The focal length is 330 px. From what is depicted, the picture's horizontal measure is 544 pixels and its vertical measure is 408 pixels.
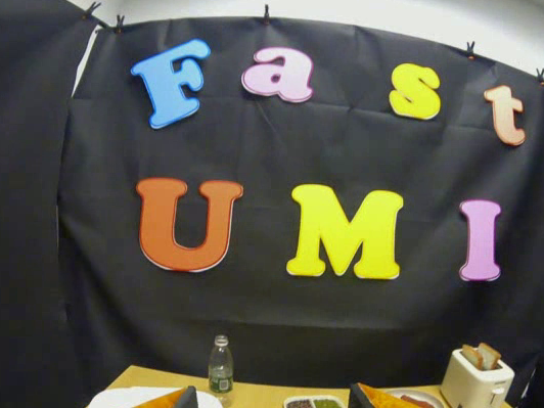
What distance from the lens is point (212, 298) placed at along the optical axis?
859 millimetres

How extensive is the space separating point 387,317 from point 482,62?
3.621ft

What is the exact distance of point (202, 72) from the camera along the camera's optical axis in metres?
0.92

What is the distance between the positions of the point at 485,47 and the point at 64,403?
82.75 inches

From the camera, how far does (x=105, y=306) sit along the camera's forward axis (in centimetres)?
85.9

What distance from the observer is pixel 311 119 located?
91.3cm

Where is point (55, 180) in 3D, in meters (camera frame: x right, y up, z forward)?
(-0.641, 0.104, 0.819)

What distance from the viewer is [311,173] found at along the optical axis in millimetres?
904

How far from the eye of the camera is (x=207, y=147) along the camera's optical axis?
913 millimetres

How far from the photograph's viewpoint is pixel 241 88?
92.4cm

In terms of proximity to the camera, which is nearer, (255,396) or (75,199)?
(255,396)

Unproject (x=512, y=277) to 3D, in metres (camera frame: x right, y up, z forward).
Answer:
(0.758, -0.233, 0.798)

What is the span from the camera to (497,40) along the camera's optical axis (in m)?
0.97

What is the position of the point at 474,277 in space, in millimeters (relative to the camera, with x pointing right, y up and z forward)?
(622, -235, 835)

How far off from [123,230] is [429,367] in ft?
3.49

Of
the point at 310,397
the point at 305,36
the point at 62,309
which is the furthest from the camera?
the point at 305,36

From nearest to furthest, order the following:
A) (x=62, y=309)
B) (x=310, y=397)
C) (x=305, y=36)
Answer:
1. (x=310, y=397)
2. (x=62, y=309)
3. (x=305, y=36)

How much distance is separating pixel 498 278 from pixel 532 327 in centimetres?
25.7

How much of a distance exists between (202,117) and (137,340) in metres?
0.78

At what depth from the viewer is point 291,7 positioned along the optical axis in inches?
37.63

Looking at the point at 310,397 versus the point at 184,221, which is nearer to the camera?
the point at 310,397

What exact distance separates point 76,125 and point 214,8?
0.65m
